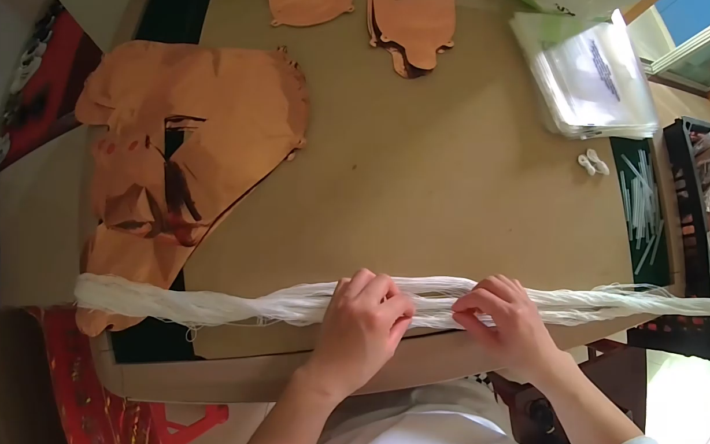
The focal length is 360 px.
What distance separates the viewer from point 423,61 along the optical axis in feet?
1.379

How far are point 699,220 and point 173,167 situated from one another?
0.795 metres

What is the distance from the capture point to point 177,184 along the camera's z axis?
0.399m

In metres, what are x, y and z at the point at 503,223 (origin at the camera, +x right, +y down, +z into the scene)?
(0.179, -0.001, 0.405)

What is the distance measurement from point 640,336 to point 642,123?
46.4 centimetres

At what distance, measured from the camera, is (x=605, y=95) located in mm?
413

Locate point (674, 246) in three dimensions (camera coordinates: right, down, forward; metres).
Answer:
(0.511, 0.024, 0.403)

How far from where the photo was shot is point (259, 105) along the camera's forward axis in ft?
1.322

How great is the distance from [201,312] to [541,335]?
0.364 metres

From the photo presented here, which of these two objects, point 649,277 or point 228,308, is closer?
point 228,308

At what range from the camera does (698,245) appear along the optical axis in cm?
38.7

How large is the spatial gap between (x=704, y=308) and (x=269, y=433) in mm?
617

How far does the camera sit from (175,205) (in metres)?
0.386

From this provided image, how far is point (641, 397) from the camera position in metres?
0.646

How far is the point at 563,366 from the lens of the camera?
0.954ft

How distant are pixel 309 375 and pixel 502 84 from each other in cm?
42.8

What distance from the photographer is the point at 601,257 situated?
0.400m

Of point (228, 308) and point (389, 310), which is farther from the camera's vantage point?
point (228, 308)

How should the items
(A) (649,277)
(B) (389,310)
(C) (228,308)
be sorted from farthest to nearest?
1. (A) (649,277)
2. (C) (228,308)
3. (B) (389,310)

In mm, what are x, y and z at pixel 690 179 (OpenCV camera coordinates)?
(553, -97, 398)

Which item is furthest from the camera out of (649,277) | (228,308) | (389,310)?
(649,277)

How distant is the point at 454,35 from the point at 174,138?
39.6 cm
